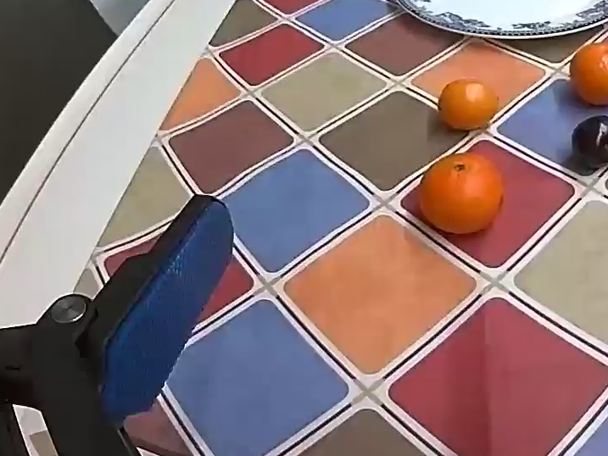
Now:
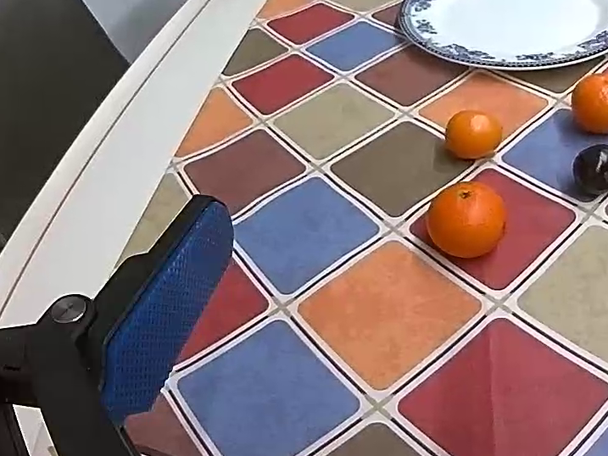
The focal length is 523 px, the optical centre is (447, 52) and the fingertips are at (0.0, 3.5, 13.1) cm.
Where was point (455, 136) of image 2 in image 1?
[449, 106]
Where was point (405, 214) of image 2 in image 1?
[397, 187]
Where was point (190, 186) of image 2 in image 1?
[175, 161]
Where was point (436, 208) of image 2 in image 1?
[429, 180]
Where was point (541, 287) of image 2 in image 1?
[539, 265]
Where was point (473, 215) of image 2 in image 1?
[468, 188]
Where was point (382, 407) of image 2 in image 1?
[372, 392]
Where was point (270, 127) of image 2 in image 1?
[258, 98]
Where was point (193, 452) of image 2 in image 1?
[176, 440]
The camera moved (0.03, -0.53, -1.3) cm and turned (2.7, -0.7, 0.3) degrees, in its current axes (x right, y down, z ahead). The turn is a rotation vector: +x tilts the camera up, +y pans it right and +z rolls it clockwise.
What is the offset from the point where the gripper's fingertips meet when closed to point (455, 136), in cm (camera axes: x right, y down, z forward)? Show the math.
In image 1: (449, 106)
Lens distortion: small
Corrected for the turn = (449, 106) rotated by (-2.7, 0.7, -0.3) degrees = (456, 131)
Parallax in y = 131 - 136 = -5 px, too small to triangulate
Estimated depth ~ 31.0 cm
Right of the camera = (x - centre x) * depth / focal length = (455 - 447) * 31.0 / 523 = 0.5 cm
Down from the camera = (y - centre y) * depth / focal length = (136 - 52) * 31.0 / 523 = 5.0 cm
From the fingertips = (right, down, depth) - fingertips = (0.5, 5.0, 31.0) - (0.0, 3.5, 13.1) = (0.5, 1.5, 17.9) cm
If I closed now, would that point be between the fingertips? no
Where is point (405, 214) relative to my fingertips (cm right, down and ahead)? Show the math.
In image 1: (397, 187)
Lens distortion: small
Corrected for the turn = (397, 187) rotated by (-2.7, 0.7, -0.3) degrees = (404, 214)
Parallax in x = 404 - 405 = -1 px, too small to triangulate
Estimated depth ~ 28.6 cm
Right of the camera ~ -2.4 cm
Down from the camera ~ 9.1 cm
From the fingertips = (right, down, depth) - fingertips = (-2.4, 9.1, 28.6) - (0.0, 3.5, 13.1) = (-2.4, 5.6, 15.5) cm
If I closed now, would that point be between the fingertips? no
